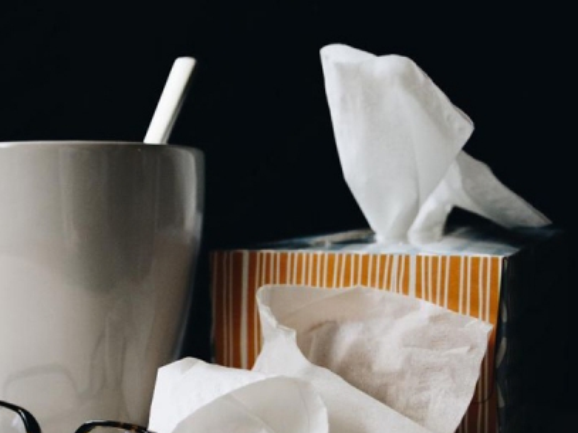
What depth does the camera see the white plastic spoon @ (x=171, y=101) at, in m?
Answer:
Approximately 0.58 m.
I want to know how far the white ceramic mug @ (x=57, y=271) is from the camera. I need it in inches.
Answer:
Approximately 21 in.
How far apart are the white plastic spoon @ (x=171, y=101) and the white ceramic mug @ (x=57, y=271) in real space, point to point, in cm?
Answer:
Approximately 10 cm.
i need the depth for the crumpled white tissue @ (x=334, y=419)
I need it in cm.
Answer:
Approximately 51 cm.
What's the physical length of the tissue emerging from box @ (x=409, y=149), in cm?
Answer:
Approximately 10 cm.
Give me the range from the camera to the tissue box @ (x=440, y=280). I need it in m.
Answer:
Approximately 0.52 m.
